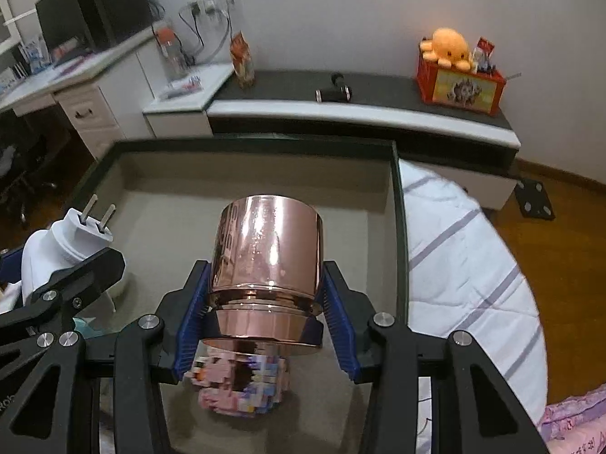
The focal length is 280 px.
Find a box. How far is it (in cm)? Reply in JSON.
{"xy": [451, 87], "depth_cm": 76.0}
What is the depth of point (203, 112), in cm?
98.5
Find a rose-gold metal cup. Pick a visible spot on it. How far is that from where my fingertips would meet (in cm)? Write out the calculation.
Where the fingertips would meet: at (265, 276), depth ≈ 12.9 cm
Rose-gold metal cup: at (267, 257), depth ≈ 9.6 cm
Ahead = object depth − fingertip depth = 9.6 − 12.9 = -3.3 cm
Right of the fingertips ≈ 0.0 cm
Down from the fingertips ≈ -1.6 cm
Total distance = √(ahead² + right² + down²) = √((-3.3)² + 0.0² + (-1.6)²) = 3.7 cm
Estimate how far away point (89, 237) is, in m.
0.13
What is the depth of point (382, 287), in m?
0.18
